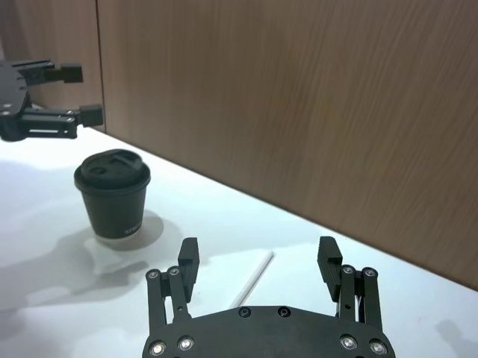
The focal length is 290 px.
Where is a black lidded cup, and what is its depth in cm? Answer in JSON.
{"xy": [114, 195], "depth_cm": 34.0}
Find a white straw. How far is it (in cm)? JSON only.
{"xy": [253, 278], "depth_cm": 38.1}
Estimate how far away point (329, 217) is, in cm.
48.8
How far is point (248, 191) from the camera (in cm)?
54.7
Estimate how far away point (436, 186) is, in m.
0.391
